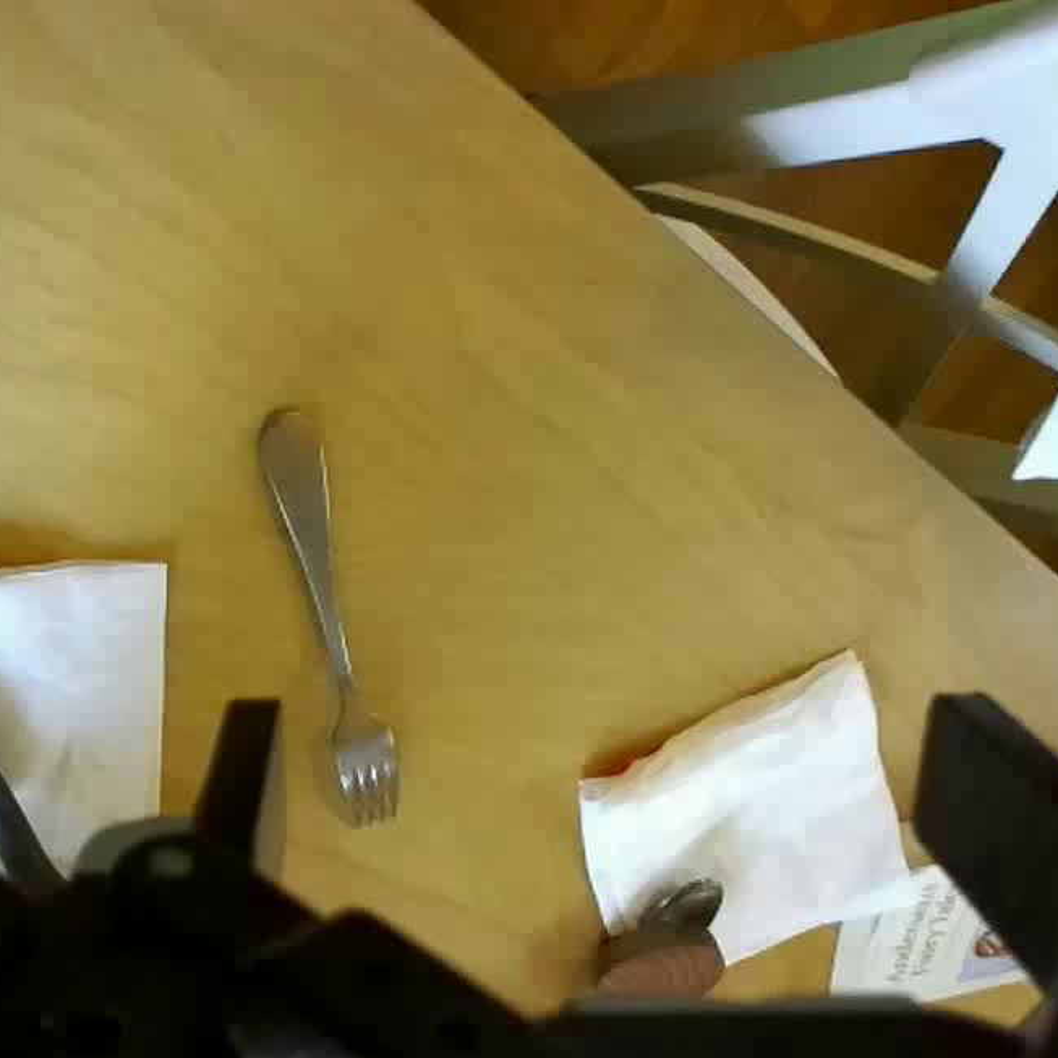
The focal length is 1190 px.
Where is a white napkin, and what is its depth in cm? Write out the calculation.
Position in the image: (755, 807)
Endpoints: (589, 874), (884, 774)
Size in pixels = sqrt((884 - 589)**2 + (874 - 774)**2) = 311 px
Physical size ~ 16.6 cm
Depth = focal length * physical size / size in pixels = 1190 * 16.6 / 311 = 63.5 cm
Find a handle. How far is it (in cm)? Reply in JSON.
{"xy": [287, 443], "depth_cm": 47.3}
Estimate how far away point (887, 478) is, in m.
0.567
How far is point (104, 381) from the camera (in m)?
0.452
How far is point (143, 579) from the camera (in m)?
0.487
